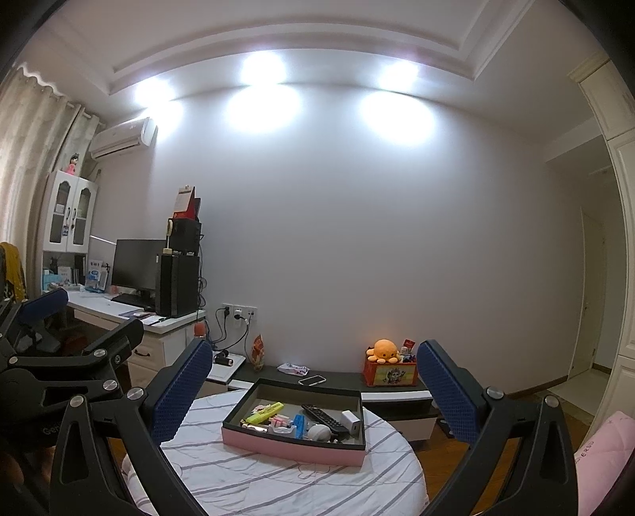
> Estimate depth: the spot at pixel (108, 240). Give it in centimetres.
159.4 centimetres
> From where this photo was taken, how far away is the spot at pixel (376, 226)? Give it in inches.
60.3 inches
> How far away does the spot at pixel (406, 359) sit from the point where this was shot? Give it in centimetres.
139.1 centimetres
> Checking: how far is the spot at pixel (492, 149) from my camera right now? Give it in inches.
59.5 inches
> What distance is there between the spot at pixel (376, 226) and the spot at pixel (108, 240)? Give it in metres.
2.214 metres
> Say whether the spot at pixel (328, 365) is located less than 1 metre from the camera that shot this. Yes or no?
no
